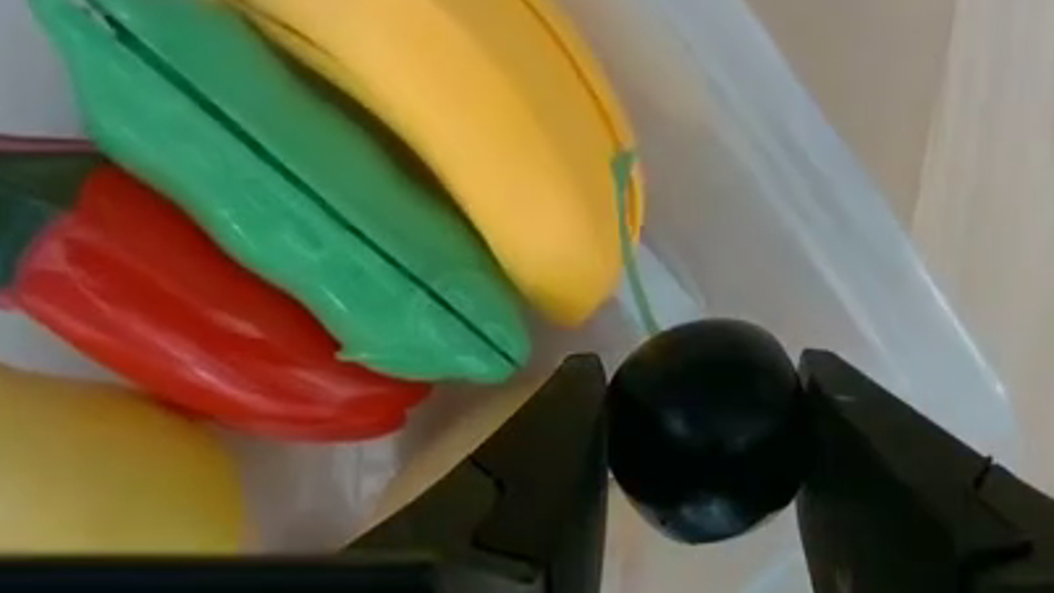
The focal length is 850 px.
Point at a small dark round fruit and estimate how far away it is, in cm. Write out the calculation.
Position in the image: (703, 429)
Endpoints: (702, 321), (712, 541)
Apparent size = sqrt((712 - 702)**2 + (541 - 321)**2) = 220 px
Real size ~ 2.4 cm
Depth = focal length * real size / apparent size = 850 * 2.4 / 220 = 9.3 cm
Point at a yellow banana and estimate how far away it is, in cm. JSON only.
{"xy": [423, 64], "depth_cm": 13.2}
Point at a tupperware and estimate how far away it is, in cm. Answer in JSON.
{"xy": [832, 276], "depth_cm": 18.6}
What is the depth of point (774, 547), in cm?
19.6
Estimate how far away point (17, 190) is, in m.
0.130
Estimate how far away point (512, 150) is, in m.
0.136
